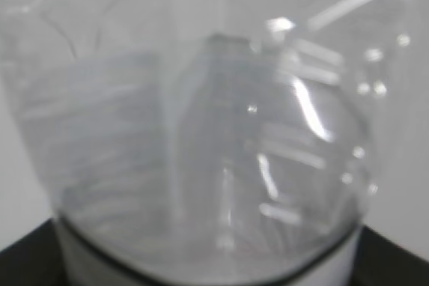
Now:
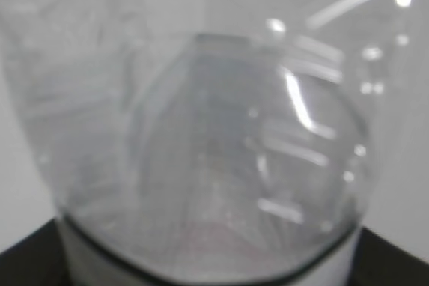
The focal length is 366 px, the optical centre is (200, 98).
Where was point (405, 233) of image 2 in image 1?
[416, 225]
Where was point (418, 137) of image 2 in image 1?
[427, 128]
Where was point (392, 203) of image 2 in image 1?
[403, 195]
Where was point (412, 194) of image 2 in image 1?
[422, 186]
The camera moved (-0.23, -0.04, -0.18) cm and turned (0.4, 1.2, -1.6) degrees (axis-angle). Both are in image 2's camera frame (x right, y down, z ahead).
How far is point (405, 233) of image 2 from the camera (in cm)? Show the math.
In image 1: (416, 225)
Lens distortion: small
Without the rotation = (416, 225) rotated by (-0.4, -1.2, 1.6) degrees = (403, 232)
Parallax in x = 403 − 405 = -2 px, too small to triangulate
Depth ≈ 32.4 cm
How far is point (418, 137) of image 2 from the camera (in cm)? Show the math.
In image 1: (427, 128)
Lens distortion: small
Without the rotation = (427, 128) rotated by (-0.4, -1.2, 1.6) degrees = (416, 136)
Parallax in x = 416 − 418 = -2 px, too small to triangulate
Depth ≈ 33.5 cm
